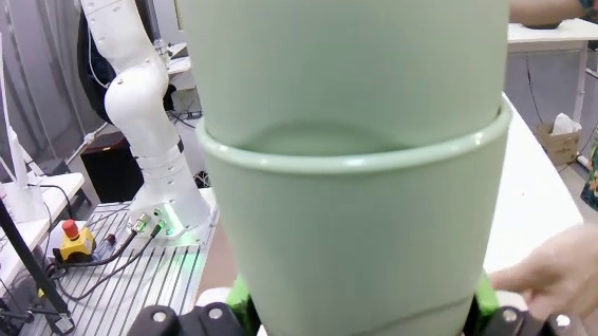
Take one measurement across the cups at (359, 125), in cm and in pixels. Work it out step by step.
True size: about 6.8 cm
Endpoints: (198, 128), (508, 124)
Size in pixels = sqrt((508 - 198)^2 + (128 - 124)^2) = 310 px
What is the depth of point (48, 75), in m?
3.17
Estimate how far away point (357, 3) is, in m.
0.06
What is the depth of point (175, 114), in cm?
241.1
